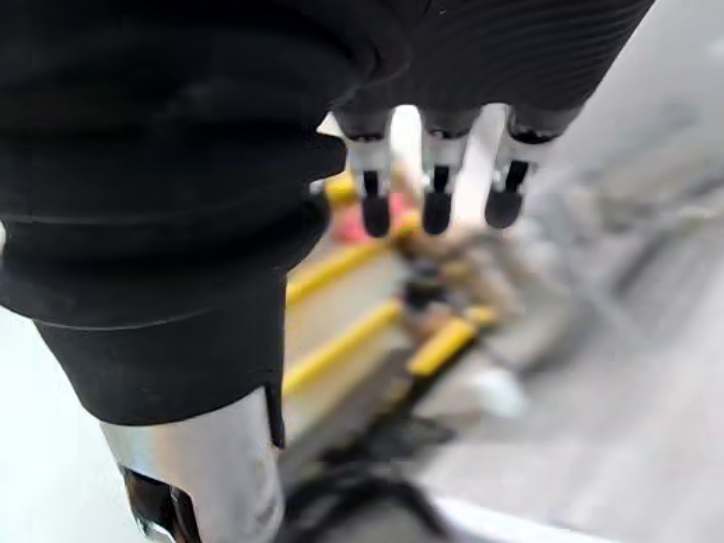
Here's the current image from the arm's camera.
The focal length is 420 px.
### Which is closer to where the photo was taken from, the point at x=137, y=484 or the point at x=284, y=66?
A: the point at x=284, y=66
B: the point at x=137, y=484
A: the point at x=284, y=66

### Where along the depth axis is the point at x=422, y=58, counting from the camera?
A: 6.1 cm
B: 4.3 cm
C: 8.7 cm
A: 6.1 cm

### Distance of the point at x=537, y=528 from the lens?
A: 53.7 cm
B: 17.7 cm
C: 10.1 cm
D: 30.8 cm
B: 17.7 cm

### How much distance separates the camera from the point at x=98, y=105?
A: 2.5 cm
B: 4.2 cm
B: 4.2 cm

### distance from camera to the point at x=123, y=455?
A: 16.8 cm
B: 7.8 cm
B: 7.8 cm

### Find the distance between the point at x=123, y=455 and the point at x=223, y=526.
2.5 cm

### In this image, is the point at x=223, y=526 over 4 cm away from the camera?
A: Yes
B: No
A: Yes

